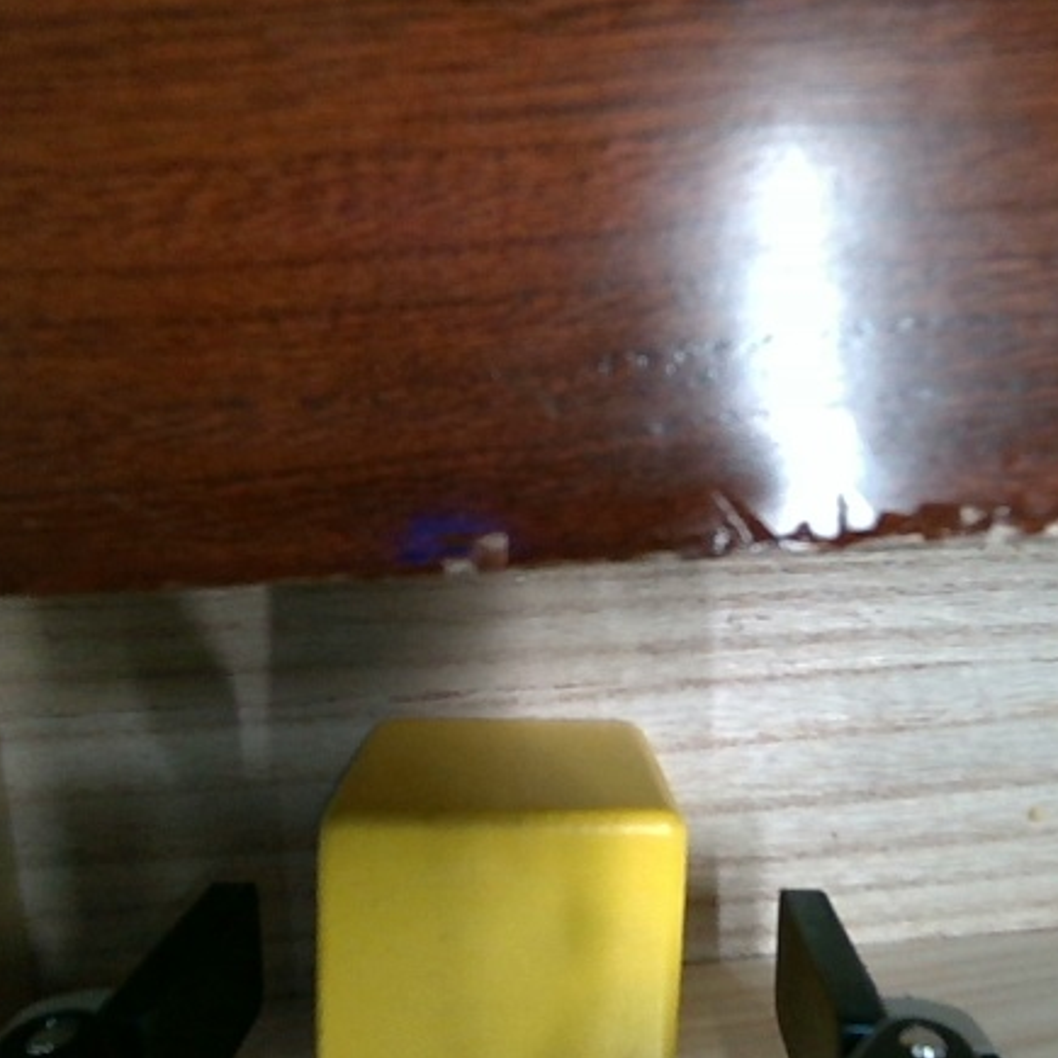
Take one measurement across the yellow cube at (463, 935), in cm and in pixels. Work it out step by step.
True size ~ 4.8 cm
Endpoints: (319, 935), (679, 935)
Apparent size = 679 - 319 = 360 px
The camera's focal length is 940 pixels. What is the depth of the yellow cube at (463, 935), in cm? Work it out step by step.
Depth = focal length * true size / apparent size = 940 * 4.8 / 360 = 12.5 cm
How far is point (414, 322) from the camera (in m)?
0.08
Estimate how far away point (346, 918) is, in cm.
12.4
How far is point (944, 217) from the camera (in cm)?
8.3
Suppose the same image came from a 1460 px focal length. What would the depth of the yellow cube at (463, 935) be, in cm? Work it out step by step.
Depth = focal length * true size / apparent size = 1460 * 4.8 / 360 = 19.5 cm
